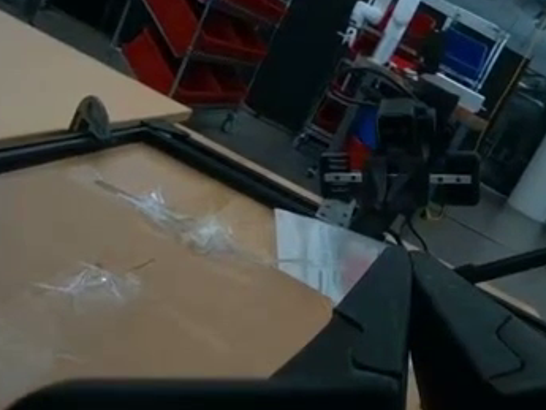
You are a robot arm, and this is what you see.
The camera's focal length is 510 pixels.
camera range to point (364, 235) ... 74.7 cm
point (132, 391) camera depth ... 3.8 cm
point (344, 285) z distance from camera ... 59.0 cm
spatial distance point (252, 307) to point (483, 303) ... 43.7 cm
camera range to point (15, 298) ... 38.6 cm
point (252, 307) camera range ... 50.1 cm
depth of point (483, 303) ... 7.5 cm
